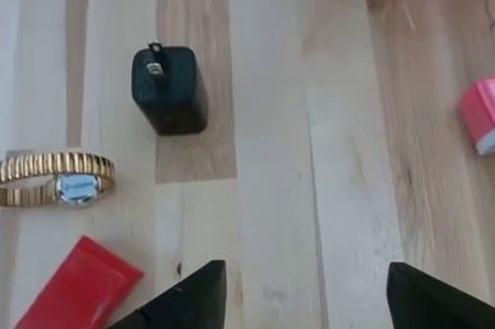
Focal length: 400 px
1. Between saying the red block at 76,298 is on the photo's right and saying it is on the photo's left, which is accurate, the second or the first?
the second
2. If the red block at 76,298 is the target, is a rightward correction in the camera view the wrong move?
yes
